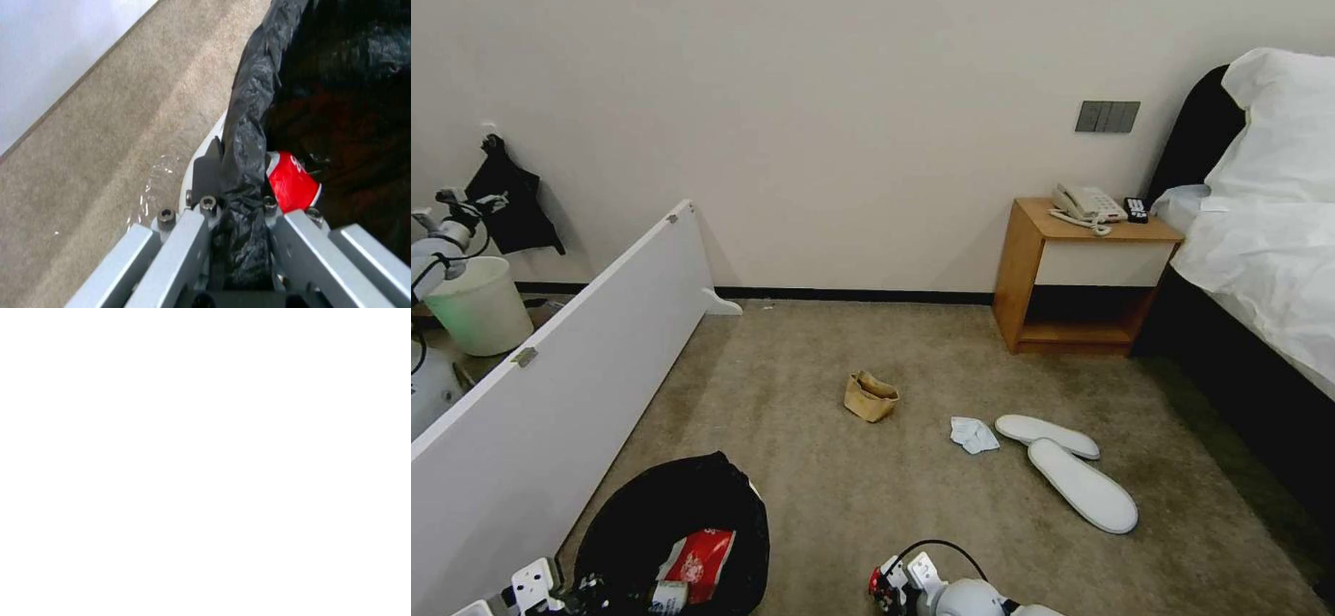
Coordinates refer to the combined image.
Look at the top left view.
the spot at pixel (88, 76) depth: 0.408 meters
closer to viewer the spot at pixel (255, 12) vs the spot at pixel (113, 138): The spot at pixel (113, 138)
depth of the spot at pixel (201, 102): 0.463 meters
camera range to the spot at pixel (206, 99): 0.470 meters
